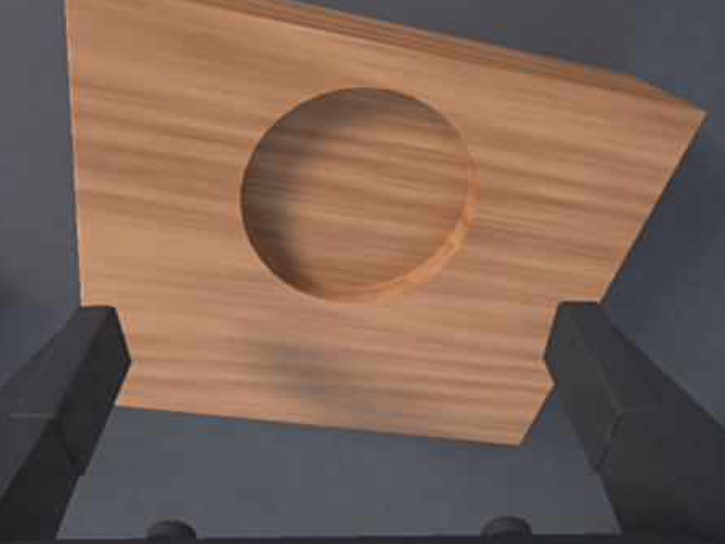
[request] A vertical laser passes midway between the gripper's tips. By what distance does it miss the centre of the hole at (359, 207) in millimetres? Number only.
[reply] 17
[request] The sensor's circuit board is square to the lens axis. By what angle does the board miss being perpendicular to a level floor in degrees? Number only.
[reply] 56
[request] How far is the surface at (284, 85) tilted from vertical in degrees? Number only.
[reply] 90
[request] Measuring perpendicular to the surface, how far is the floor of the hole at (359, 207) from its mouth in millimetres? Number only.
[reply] 7
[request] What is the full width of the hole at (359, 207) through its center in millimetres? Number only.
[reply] 53
